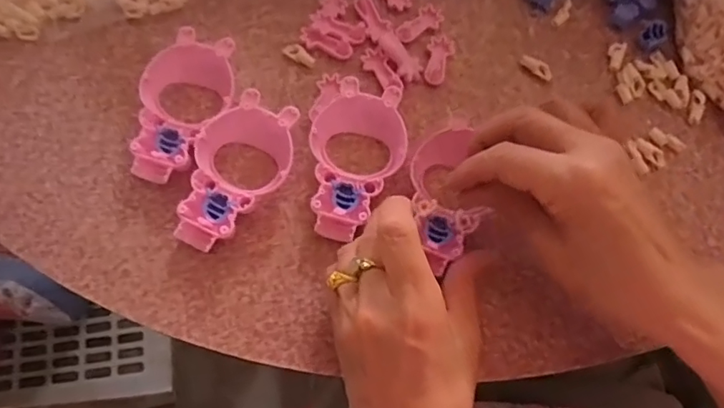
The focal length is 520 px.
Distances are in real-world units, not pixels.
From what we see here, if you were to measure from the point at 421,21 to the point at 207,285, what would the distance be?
241mm

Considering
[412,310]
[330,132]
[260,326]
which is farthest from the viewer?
[330,132]

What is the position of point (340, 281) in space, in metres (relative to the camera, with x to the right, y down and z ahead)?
(-0.012, 0.042, 0.279)

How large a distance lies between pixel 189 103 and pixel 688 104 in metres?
0.35

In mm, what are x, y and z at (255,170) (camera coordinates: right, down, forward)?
(-71, -23, 344)

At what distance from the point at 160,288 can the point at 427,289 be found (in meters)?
0.17

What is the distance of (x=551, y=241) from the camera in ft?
0.85

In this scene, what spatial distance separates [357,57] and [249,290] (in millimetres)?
178

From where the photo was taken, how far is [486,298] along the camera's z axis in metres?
0.32

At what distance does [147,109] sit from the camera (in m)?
0.34

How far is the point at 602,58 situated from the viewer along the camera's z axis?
1.251ft

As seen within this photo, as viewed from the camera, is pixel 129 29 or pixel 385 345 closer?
pixel 385 345

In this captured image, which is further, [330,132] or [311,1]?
[311,1]

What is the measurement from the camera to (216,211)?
1.069 feet

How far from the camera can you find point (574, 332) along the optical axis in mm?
318

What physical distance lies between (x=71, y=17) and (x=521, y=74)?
0.33 metres

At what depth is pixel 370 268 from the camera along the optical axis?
267 mm

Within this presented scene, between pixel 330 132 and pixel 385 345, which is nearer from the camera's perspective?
pixel 385 345

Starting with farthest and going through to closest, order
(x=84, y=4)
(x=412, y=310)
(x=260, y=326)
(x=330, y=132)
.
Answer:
(x=84, y=4) > (x=330, y=132) > (x=260, y=326) > (x=412, y=310)

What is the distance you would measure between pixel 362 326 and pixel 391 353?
19mm

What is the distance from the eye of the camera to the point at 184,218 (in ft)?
1.02

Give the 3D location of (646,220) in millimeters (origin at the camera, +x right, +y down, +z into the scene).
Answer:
(134, 8, 243)

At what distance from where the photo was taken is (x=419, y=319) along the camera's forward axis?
242mm
